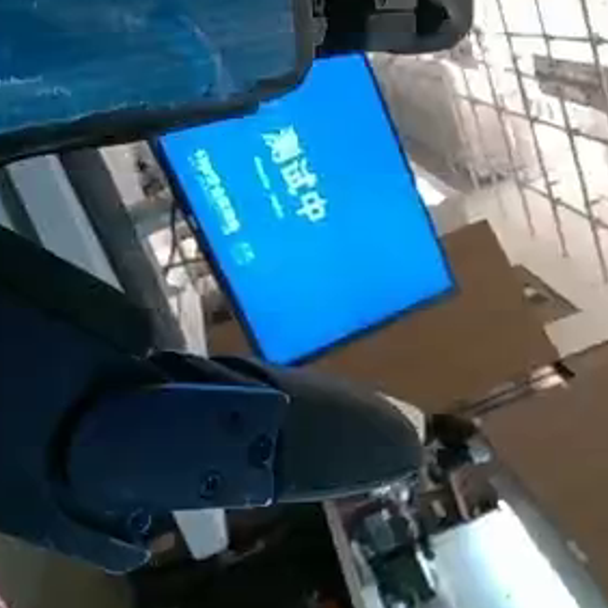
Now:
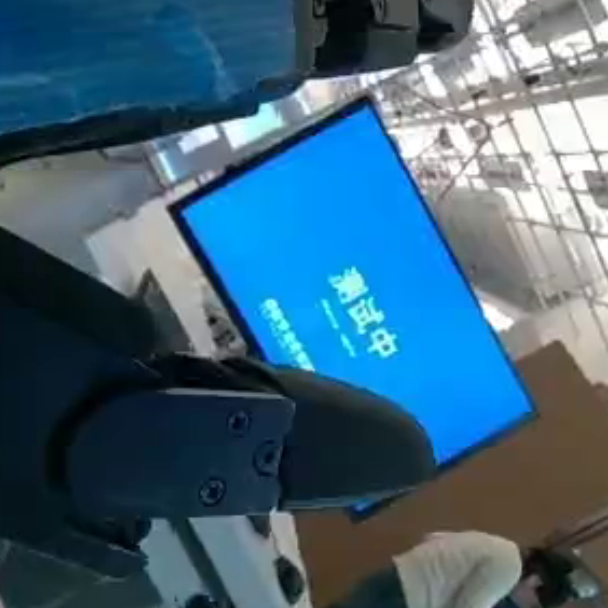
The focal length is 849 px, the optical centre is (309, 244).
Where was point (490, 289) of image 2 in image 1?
[425, 164]
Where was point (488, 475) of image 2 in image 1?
[402, 343]
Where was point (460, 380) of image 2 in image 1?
[385, 251]
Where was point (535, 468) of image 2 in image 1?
[447, 340]
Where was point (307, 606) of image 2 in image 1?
hidden
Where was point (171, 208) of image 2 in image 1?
hidden
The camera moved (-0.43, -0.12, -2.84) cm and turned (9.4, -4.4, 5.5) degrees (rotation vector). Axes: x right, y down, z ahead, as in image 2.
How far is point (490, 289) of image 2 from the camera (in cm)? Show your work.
In image 1: (425, 164)
Lens distortion: small
With the camera's turn undone = (425, 164) rotated by (-9.4, 4.4, -5.5) degrees = (490, 289)
Disparity in x = 490 - 490 = 0 px, too small to triangulate
Depth by eye ~ 599.0 cm
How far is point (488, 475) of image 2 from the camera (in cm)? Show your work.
In image 1: (402, 343)
Lens distortion: small
With the camera's turn undone = (402, 343) rotated by (-9.4, 4.4, -5.5) degrees = (489, 477)
Disparity in y = 477 - 475 = 2 px, too small to triangulate
Depth by eye ~ 393.1 cm
